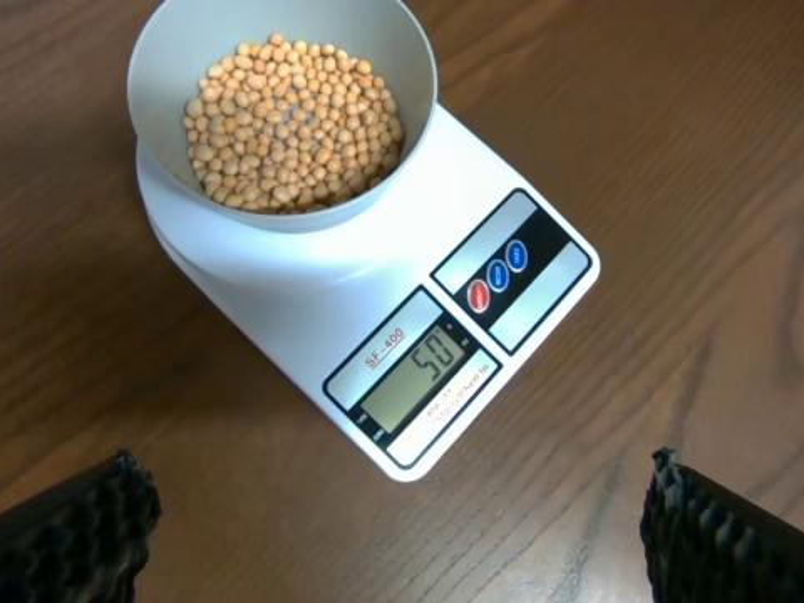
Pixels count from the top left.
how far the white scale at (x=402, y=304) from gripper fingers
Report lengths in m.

around 0.165 m

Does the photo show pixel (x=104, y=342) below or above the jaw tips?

above

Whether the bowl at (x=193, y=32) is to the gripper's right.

no

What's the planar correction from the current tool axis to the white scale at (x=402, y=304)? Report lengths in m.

left: 0.001 m; down: 0.042 m

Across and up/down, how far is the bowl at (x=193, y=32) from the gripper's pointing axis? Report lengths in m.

left: 0.089 m; up: 0.074 m

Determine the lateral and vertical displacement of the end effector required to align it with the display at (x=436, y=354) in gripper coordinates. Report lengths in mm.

right: 15 mm; down: 62 mm

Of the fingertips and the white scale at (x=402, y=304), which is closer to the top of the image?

the white scale at (x=402, y=304)

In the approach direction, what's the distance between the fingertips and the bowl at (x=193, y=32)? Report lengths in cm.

around 18.4 cm

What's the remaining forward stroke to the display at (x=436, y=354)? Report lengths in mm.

around 148 mm

